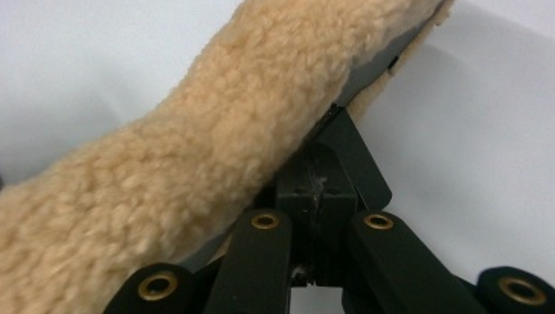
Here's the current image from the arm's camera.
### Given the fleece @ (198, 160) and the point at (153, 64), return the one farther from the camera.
The point at (153, 64) is deeper.

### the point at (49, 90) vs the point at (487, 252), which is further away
That's the point at (49, 90).

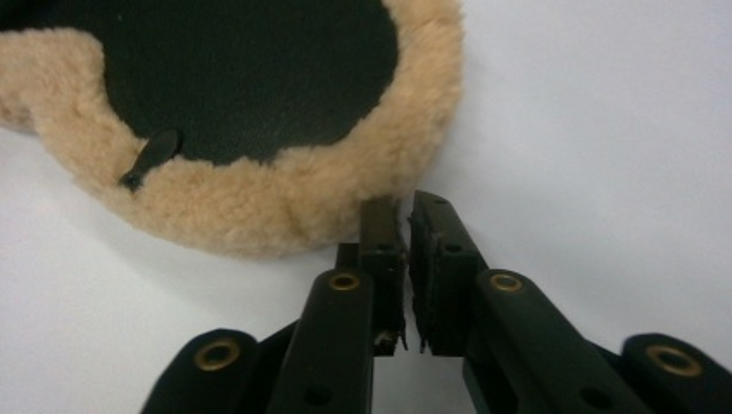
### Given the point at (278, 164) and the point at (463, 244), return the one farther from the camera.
The point at (278, 164) is deeper.

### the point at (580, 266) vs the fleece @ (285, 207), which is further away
That's the point at (580, 266).

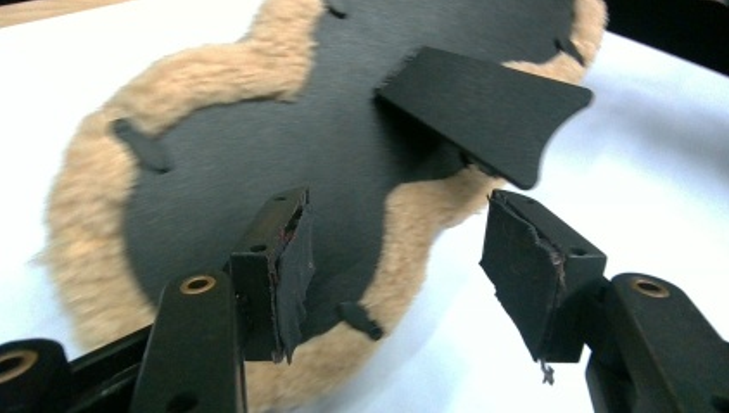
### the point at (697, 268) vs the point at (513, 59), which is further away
That's the point at (697, 268).

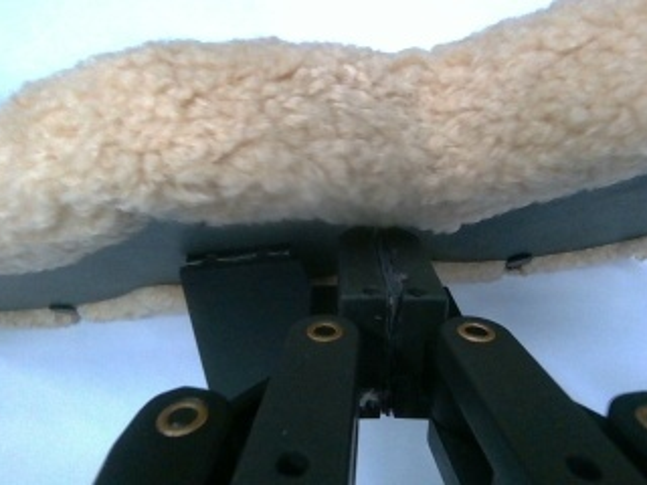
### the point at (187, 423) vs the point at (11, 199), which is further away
That's the point at (11, 199).

